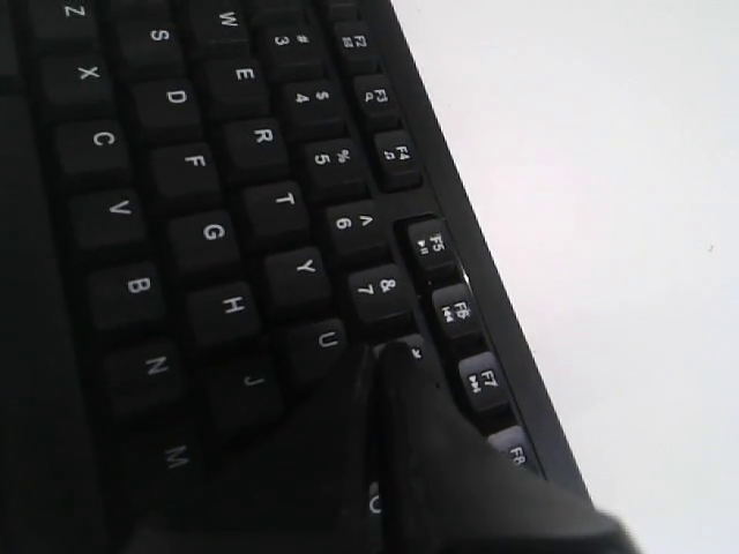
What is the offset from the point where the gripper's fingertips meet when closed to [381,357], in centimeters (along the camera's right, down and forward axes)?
(0.1, -1.4, -1.3)

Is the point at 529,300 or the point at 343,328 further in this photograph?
the point at 529,300

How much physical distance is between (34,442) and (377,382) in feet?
0.231

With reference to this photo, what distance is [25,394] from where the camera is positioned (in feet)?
0.380

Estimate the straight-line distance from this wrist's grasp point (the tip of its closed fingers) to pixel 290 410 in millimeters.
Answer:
22

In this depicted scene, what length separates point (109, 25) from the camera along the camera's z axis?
15.1 cm

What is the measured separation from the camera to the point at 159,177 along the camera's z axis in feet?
0.456

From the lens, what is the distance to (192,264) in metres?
0.134

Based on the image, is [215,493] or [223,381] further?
[223,381]

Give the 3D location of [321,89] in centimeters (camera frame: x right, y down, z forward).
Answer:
(-1.3, -4.7, 16.3)

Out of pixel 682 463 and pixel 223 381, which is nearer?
pixel 223 381

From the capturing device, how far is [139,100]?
0.144 metres

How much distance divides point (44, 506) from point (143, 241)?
0.057 meters

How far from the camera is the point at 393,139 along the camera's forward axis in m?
0.164

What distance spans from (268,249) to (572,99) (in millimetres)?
148

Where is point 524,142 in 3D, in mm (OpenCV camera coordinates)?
(58, -41, 211)

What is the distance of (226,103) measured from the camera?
0.498 ft

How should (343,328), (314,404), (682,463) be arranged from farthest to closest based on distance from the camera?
(682,463)
(343,328)
(314,404)

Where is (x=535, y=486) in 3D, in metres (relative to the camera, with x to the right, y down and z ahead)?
(0.019, 0.026, 0.065)

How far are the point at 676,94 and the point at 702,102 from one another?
1.4 centimetres

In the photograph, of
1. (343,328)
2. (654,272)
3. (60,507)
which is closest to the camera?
(60,507)

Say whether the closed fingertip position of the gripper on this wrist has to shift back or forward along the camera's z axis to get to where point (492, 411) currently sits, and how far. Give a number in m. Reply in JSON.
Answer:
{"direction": "forward", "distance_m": 0.024}

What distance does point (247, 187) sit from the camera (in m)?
0.146

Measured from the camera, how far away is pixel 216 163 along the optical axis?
14.7 cm

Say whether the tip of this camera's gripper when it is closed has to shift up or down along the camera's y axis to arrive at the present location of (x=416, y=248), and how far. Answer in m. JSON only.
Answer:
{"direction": "up", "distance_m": 0.035}

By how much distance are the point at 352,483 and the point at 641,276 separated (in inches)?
6.90
